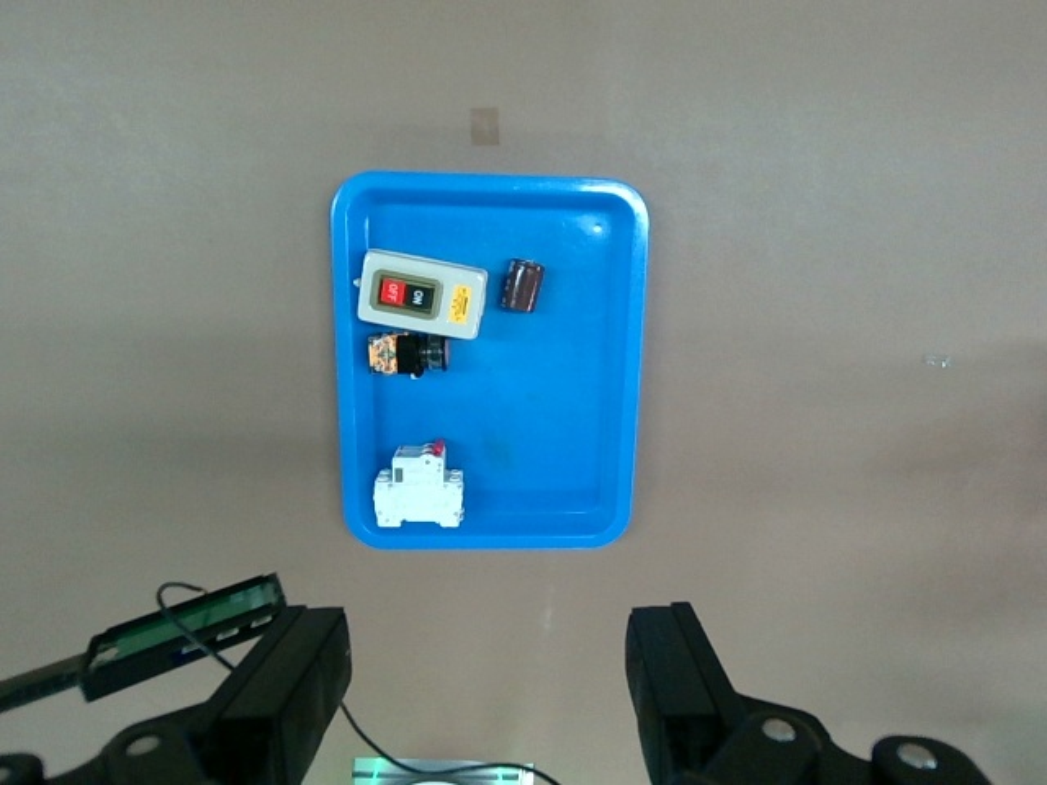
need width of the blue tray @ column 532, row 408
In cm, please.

26.2 centimetres

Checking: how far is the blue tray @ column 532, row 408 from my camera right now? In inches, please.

23.3 inches

